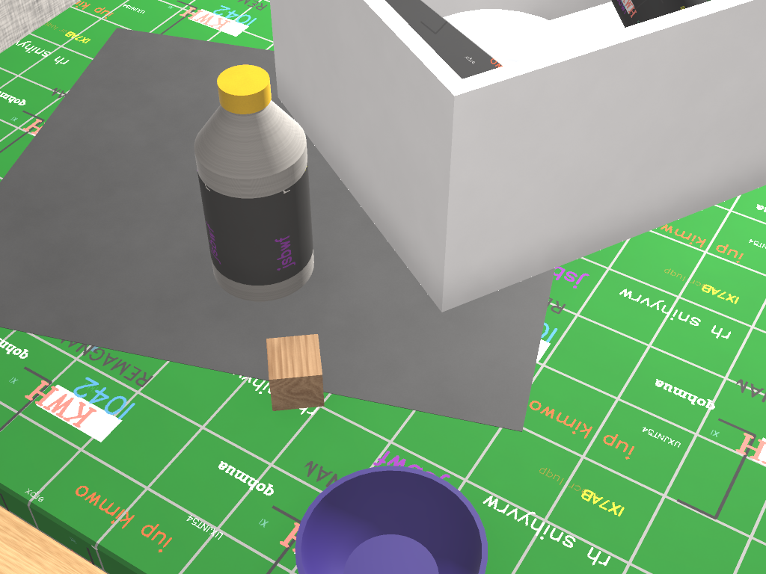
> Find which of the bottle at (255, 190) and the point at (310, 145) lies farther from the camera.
The point at (310, 145)
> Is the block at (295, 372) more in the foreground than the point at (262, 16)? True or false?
True
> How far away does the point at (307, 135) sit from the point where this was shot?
32.5 in
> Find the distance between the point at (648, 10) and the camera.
30.0 in
